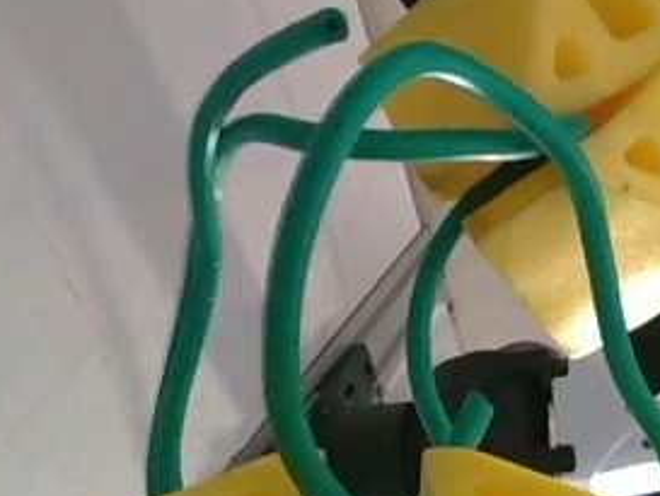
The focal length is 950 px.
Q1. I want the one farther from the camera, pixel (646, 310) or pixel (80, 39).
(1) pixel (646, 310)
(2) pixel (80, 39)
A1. 2

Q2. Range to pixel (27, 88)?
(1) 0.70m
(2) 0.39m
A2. 2

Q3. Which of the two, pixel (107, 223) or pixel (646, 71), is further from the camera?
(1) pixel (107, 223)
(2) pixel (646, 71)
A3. 1

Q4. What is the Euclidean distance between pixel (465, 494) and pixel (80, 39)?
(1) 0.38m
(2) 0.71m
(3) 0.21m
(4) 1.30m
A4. 1

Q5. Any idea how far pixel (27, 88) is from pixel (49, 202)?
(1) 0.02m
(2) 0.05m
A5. 2

